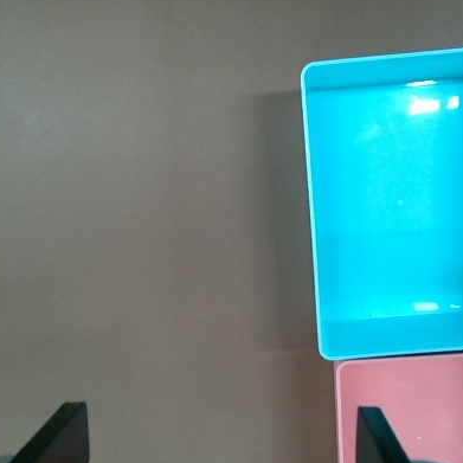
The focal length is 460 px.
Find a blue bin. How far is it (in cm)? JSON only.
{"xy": [423, 143], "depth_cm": 56.9}
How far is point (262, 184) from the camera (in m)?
0.583
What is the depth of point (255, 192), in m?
0.585
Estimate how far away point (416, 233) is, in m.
0.588
